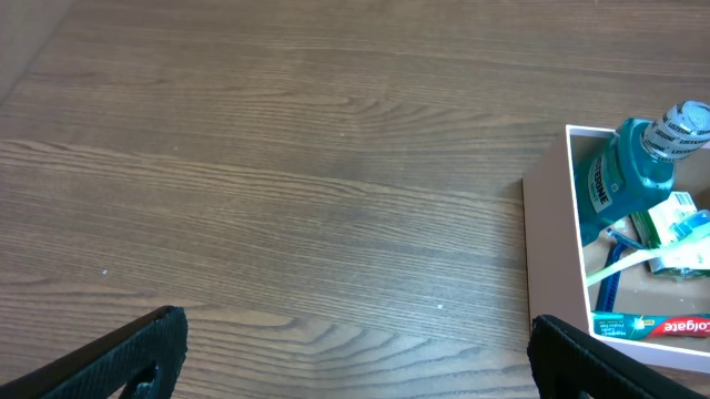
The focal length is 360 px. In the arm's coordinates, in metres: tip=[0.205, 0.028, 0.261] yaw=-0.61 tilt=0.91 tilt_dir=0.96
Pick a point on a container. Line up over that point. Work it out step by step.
Container: at (549, 266)
Going straight down, the gripper lands at: (356, 361)
Gap right in the image ≈ 0.174 m
Gap up in the image ≈ 0.076 m
Image right, in the arm's axes = (cos(yaw), sin(yaw)) = (cos(-0.61), sin(-0.61)) = (0.820, -0.573)
Image up, in the arm's axes = (-sin(yaw), cos(yaw)) = (0.573, 0.820)
Move = gap right × image right + gap up × image up = 0.174 × (0.820, -0.573) + 0.076 × (0.573, 0.820) = (0.186, -0.037) m
Goal = tip + move = (0.205, 0.028) + (0.186, -0.037) = (0.391, -0.009) m
Distance to move = √(0.186² + (-0.037)²) = 0.190 m
Lined up to begin with (within 0.02 m)? 0.190 ≥ 0.02, so no
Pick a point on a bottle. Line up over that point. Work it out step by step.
Bottle: at (621, 166)
Going straight down, the gripper lands at: (356, 361)
Gap right in the image ≈ 0.210 m
Gap up in the image ≈ 0.137 m
Image right, in the arm's axes = (cos(yaw), sin(yaw)) = (cos(-0.61), sin(-0.61)) = (0.820, -0.573)
Image up, in the arm's axes = (-sin(yaw), cos(yaw)) = (0.573, 0.820)
Move = gap right × image right + gap up × image up = 0.210 × (0.820, -0.573) + 0.137 × (0.573, 0.820) = (0.251, -0.008) m
Goal = tip + move = (0.205, 0.028) + (0.251, -0.008) = (0.456, 0.020) m
Distance to move = √(0.251² + (-0.008)²) = 0.251 m
Lined up to begin with (within 0.02 m)? 0.251 ≥ 0.02, so no
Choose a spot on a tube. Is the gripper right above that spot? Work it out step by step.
Tube: at (655, 326)
Going straight down, the gripper lands at: (356, 361)
Gap right in the image ≈ 0.268 m
Gap up in the image ≈ 0.028 m
Image right, in the arm's axes = (cos(yaw), sin(yaw)) = (cos(-0.61), sin(-0.61)) = (0.820, -0.573)
Image up, in the arm's axes = (-sin(yaw), cos(yaw)) = (0.573, 0.820)
Move = gap right × image right + gap up × image up = 0.268 × (0.820, -0.573) + 0.028 × (0.573, 0.820) = (0.236, -0.131) m
Goal = tip + move = (0.205, 0.028) + (0.236, -0.131) = (0.441, -0.103) m
Distance to move = √(0.236² + (-0.131)²) = 0.270 m
Lined up (within 0.02 m)? 0.270 ≥ 0.02, so no
